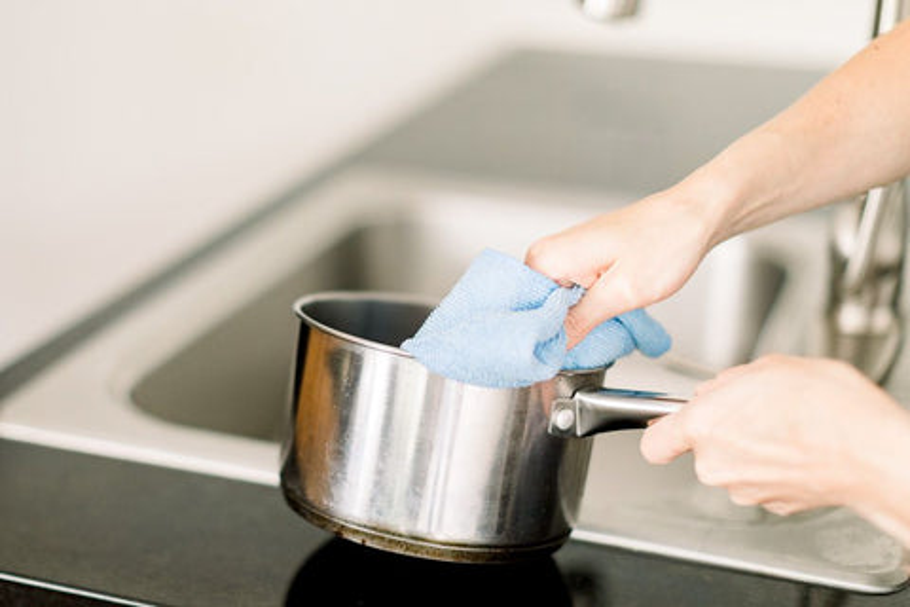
> Tell me how wide the stainless steel saucepan at column 436, row 441 is.
A. 156 mm
B. 291 mm
A. 156 mm
> How broad is the saucepan handle at column 609, row 410? I need it in mm.
21 mm
> What distance separates the blue microfiber cloth at column 520, row 329 from the camera?
A. 584 mm
B. 999 mm
B. 999 mm
> The blue microfiber cloth at column 520, row 329 is how far from the saucepan handle at column 609, row 410?
A. 29 mm
B. 137 mm
C. 63 mm
C. 63 mm
